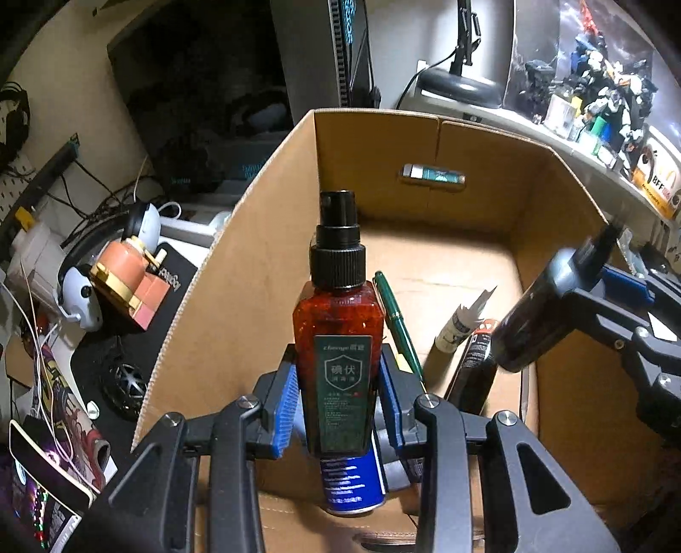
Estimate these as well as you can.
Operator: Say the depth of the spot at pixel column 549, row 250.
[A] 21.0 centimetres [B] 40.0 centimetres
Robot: [A] 21.0 centimetres
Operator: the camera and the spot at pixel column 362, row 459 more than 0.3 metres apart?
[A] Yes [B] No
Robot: [B] No
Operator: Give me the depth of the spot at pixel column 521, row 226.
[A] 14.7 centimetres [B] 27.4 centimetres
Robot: [B] 27.4 centimetres
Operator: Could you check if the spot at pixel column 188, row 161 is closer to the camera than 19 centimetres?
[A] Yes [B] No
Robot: [B] No
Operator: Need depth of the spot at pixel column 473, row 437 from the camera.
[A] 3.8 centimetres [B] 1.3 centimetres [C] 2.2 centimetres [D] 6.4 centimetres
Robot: [D] 6.4 centimetres
